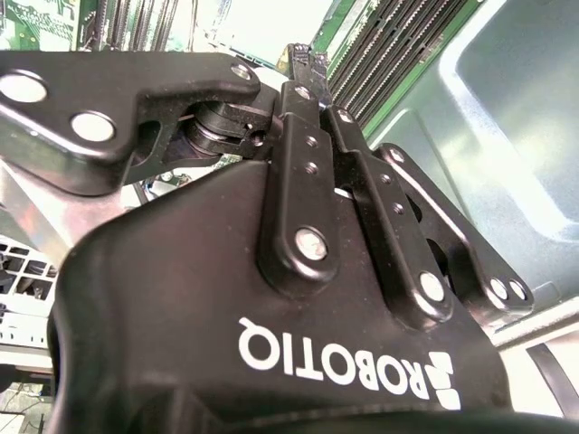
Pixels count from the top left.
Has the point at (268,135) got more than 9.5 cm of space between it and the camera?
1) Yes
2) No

1) Yes

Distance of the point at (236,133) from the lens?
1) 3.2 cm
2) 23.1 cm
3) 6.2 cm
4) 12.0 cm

4) 12.0 cm

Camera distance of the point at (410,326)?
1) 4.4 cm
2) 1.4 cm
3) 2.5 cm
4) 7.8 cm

4) 7.8 cm

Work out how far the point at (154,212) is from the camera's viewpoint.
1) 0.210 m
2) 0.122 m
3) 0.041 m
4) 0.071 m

4) 0.071 m

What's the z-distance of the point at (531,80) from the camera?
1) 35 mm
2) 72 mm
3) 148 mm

3) 148 mm

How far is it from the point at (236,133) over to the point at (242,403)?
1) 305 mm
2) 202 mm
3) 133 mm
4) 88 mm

4) 88 mm

